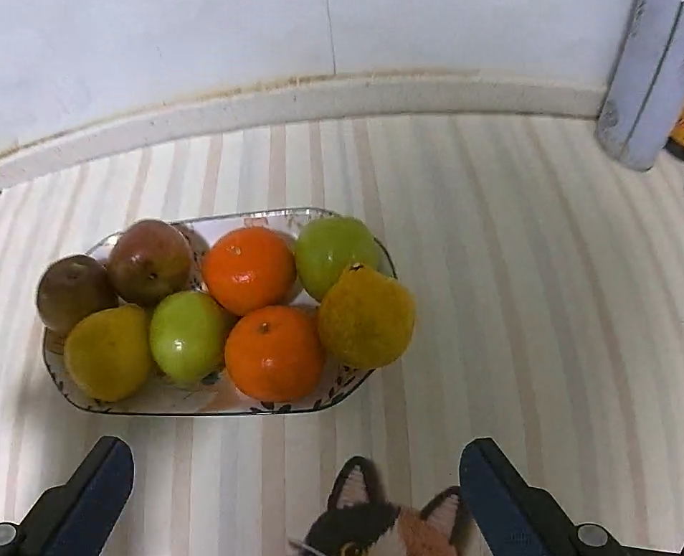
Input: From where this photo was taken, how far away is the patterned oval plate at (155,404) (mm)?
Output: around 279 mm
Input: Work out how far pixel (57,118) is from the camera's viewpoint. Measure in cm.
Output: around 39.5 cm
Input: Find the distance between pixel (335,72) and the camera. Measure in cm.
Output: around 40.9 cm
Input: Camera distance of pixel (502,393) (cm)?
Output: around 29.1 cm
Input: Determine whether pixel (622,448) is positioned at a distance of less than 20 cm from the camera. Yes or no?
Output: no
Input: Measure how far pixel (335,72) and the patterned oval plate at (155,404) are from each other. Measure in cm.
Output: around 34.4 cm
